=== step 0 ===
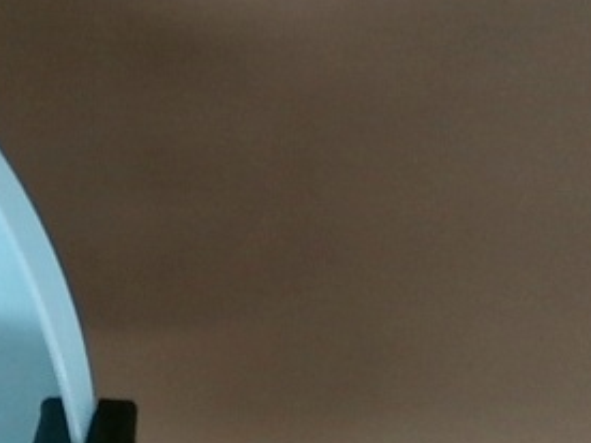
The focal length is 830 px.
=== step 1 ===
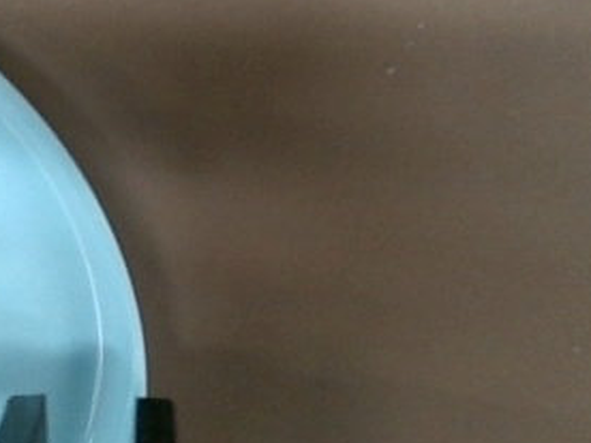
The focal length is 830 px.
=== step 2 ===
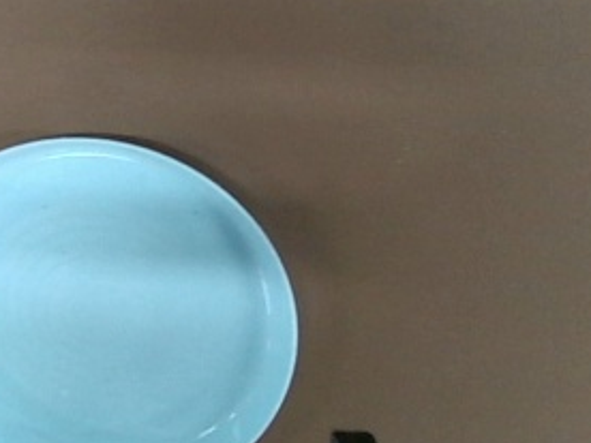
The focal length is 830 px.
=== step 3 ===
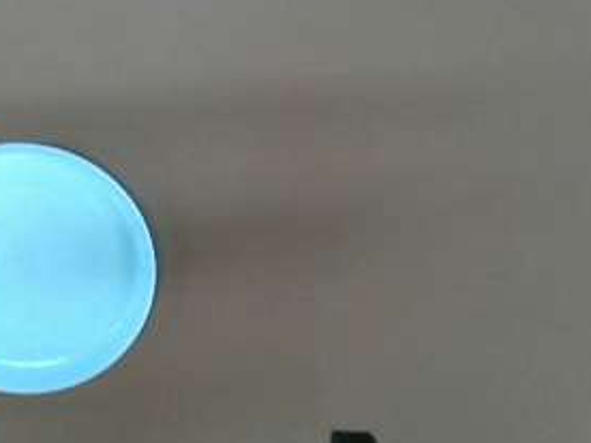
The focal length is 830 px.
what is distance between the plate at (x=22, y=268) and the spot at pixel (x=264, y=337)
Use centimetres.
18.2 cm
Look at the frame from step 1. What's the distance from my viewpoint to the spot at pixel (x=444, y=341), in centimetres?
19.3 cm
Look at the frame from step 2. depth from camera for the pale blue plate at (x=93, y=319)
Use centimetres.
38.2 cm
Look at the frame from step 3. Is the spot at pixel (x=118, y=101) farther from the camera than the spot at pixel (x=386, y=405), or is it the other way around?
the spot at pixel (x=386, y=405)
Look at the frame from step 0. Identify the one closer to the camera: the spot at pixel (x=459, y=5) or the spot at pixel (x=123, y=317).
the spot at pixel (x=459, y=5)
